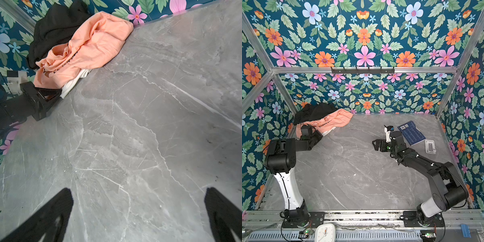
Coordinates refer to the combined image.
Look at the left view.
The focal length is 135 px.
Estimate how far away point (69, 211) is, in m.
0.093
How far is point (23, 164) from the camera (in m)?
0.416
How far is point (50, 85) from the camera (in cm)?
43.9
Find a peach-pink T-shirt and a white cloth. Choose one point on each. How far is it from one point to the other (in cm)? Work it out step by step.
Peach-pink T-shirt: at (89, 48), depth ≈ 39.2 cm
White cloth: at (72, 85), depth ≈ 41.5 cm
Offset across the image ≈ 11.4 cm
Depth offset = 41.5 - 39.2 = 2.3 cm
Distance = sqrt(offset across the image^2 + depth offset^2) = sqrt(11.4^2 + 2.3^2) = 11.6 cm
